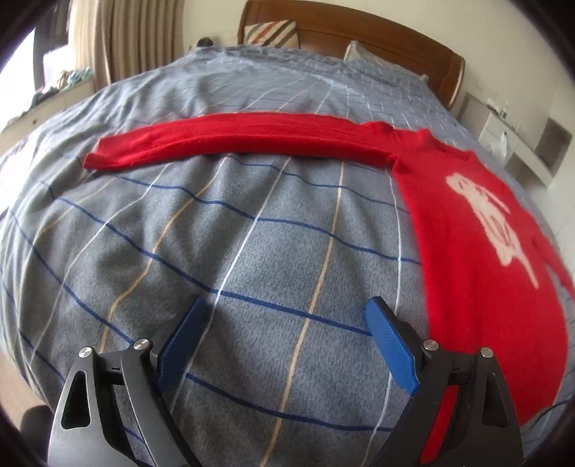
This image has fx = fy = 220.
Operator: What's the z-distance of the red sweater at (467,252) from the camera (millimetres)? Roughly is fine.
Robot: 127
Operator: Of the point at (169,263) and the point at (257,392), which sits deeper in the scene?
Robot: point at (169,263)
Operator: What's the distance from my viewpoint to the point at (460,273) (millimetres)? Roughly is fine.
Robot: 114
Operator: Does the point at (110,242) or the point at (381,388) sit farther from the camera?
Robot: point at (110,242)
